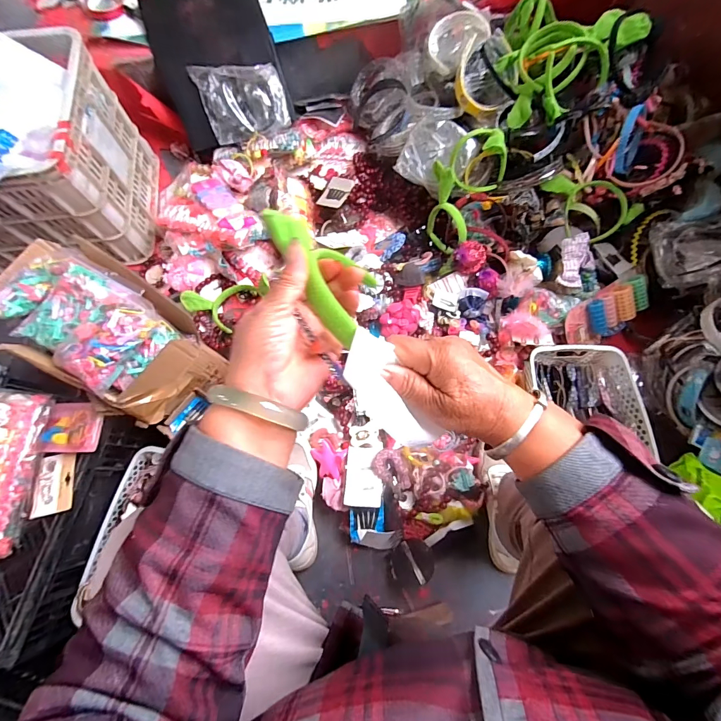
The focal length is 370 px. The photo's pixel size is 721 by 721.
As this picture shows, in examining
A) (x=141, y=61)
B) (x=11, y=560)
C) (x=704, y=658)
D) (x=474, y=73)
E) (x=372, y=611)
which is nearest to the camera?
(x=704, y=658)

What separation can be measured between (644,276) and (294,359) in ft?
2.822

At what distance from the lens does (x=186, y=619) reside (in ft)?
0.720

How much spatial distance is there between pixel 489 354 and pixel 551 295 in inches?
7.14

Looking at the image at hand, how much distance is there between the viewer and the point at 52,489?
58.5 centimetres

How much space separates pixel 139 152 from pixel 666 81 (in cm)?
134.5

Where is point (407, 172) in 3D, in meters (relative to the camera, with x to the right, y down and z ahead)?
(0.108, -0.430, 0.845)

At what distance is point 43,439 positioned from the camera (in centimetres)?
58.7

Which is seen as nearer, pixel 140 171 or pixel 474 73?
pixel 474 73

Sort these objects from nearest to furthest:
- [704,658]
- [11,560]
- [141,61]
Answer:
[704,658] < [11,560] < [141,61]

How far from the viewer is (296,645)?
13.18 inches

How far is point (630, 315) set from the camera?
2.592 feet

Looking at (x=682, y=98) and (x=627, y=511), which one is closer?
(x=627, y=511)

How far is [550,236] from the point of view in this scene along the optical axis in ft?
2.729

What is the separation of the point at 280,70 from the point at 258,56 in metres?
0.055

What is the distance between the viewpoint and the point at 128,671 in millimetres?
206

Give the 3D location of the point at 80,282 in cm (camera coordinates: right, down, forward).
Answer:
(-42.9, -11.9, 56.5)

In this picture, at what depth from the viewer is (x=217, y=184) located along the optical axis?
855 millimetres

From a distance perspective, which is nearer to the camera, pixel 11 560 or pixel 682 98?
pixel 11 560

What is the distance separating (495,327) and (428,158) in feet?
1.355

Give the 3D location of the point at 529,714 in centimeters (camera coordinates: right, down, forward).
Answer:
(9.2, 19.4, 20.3)

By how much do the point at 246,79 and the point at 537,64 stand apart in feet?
2.137

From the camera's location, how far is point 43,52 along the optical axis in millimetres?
723
